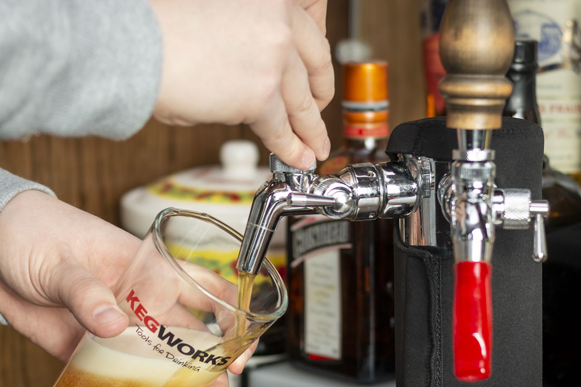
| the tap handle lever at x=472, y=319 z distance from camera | 66.5 centimeters |
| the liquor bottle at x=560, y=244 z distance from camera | 91.4 centimeters |
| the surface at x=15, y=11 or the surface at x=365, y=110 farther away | the surface at x=365, y=110 |
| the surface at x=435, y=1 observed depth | 104.5 centimeters |
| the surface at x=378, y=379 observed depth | 98.6 centimeters |
